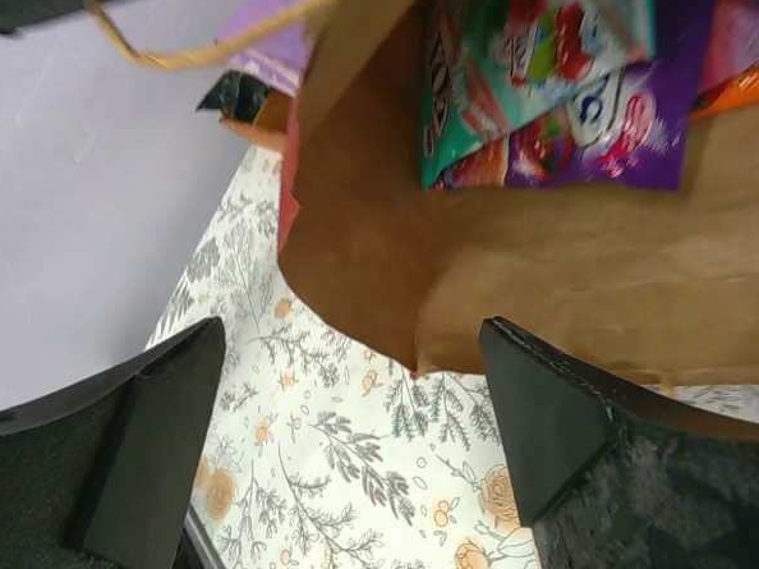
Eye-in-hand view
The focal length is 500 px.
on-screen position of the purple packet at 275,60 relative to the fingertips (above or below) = Above.
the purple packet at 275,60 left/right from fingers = 0.07 meters left.
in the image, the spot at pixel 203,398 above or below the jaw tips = Below.
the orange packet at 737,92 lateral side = Right.
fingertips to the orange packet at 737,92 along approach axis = 0.14 meters.
